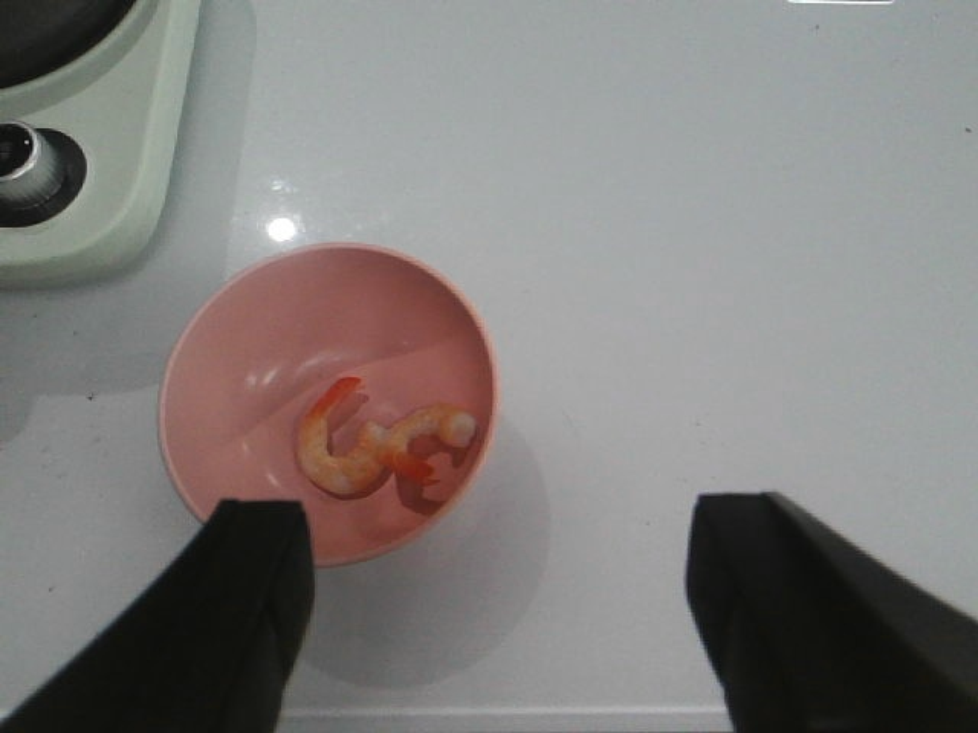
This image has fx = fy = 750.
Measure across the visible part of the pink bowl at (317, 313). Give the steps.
Physical span ≈ 13.5 cm
Opposite edges: (179, 338), (483, 457)
Span in pixels = √((483 - 179)² + (457 - 338)²) = 326 px
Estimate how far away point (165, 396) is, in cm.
30.2
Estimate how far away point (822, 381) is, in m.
0.369
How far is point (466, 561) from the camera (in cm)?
33.7
